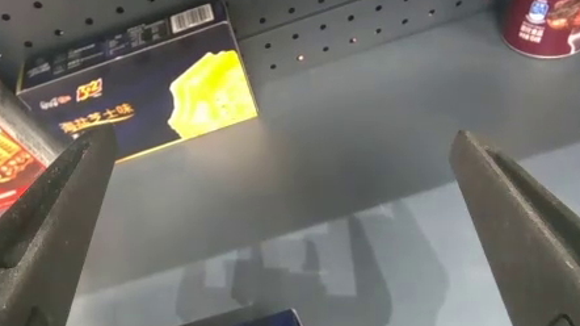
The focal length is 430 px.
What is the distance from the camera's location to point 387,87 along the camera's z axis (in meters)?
0.380

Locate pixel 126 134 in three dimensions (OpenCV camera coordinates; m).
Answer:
(-0.135, -0.023, 0.347)

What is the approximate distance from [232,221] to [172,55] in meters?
0.129

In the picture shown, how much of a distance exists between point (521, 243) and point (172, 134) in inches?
12.20

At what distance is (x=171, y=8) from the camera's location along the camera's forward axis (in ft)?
1.046

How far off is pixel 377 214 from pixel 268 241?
0.080 m

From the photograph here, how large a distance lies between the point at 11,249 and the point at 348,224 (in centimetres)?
25.4

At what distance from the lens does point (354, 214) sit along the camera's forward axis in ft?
1.034

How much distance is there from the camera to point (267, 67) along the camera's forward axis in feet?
1.276

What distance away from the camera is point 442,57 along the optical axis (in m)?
0.390

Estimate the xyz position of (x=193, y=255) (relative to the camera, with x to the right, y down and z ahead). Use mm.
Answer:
(-71, 69, 312)

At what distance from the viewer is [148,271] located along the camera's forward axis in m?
0.308

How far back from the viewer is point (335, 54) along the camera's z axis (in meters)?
0.401

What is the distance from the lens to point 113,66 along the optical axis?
0.966 feet

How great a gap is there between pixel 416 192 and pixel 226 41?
0.174 metres

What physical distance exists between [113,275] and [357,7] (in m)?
0.290

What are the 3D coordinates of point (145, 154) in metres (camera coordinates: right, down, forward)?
(-0.128, -0.007, 0.373)

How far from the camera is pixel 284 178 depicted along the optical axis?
0.341 metres
